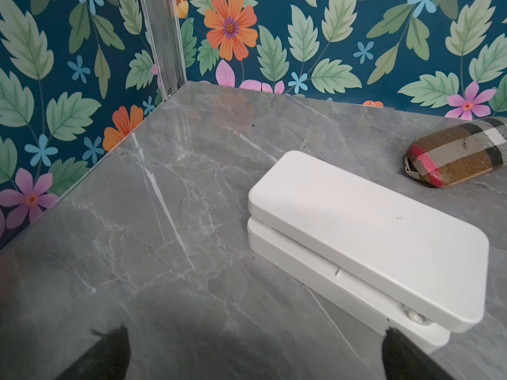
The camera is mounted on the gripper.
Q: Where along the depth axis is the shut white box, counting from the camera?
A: Around 16 centimetres
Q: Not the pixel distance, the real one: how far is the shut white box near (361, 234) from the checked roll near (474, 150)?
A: Around 19 centimetres
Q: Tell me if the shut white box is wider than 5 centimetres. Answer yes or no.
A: Yes
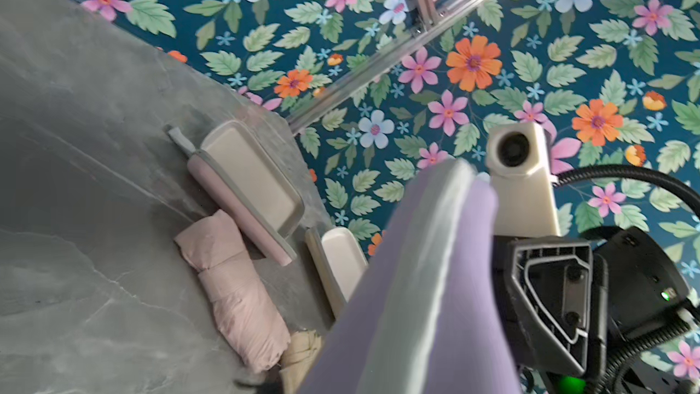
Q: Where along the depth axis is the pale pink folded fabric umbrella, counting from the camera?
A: Around 38 centimetres
